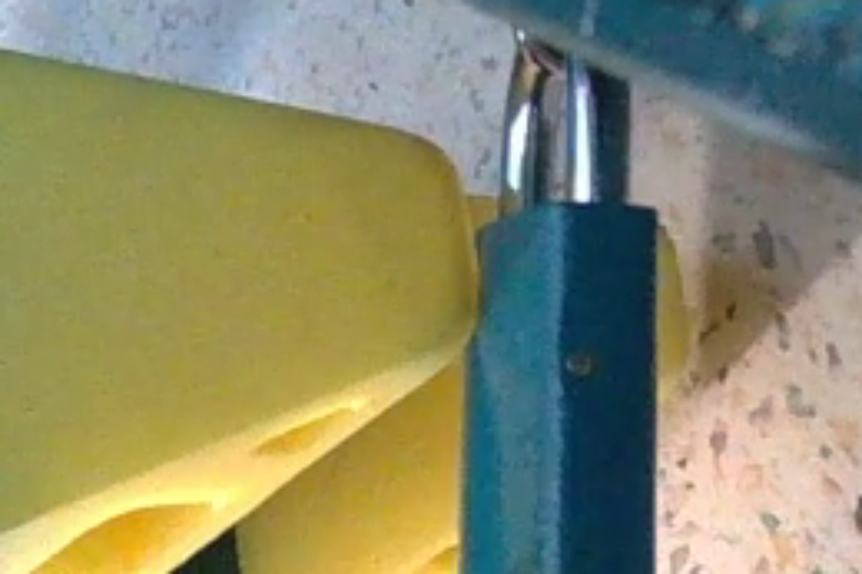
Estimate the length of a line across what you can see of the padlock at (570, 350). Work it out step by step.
Real size: about 1.2 cm
Opposite edges: (473, 348), (658, 352)
Size in the image = sqrt((658 - 473)^2 + (352 - 348)^2) = 185 px
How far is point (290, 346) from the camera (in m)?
0.081
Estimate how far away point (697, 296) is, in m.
0.145
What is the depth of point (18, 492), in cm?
7.3
